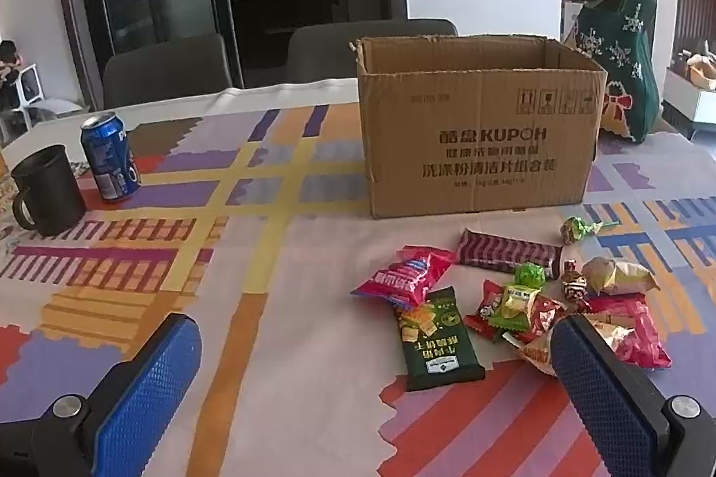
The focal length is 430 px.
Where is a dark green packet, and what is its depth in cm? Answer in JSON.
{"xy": [443, 358], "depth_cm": 26.3}
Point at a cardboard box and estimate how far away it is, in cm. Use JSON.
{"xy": [470, 124], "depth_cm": 36.2}
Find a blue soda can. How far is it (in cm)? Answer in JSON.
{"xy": [105, 146], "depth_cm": 45.1}
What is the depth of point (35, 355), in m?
0.274
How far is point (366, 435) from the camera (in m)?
0.231
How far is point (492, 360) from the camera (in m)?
0.272
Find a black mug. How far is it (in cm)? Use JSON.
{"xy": [43, 177], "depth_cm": 40.4}
